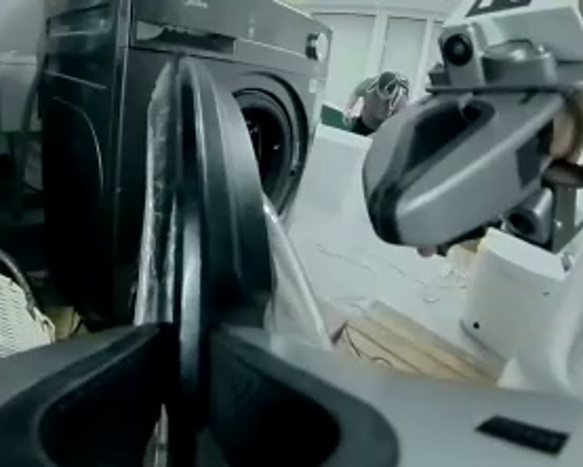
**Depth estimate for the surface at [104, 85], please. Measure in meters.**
0.391

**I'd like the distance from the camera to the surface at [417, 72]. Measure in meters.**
5.167

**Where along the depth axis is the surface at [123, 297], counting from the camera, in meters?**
0.567

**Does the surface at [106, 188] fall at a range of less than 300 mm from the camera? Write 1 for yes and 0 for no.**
0

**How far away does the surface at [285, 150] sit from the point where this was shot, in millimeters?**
792

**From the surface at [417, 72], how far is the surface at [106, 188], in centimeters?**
594.3

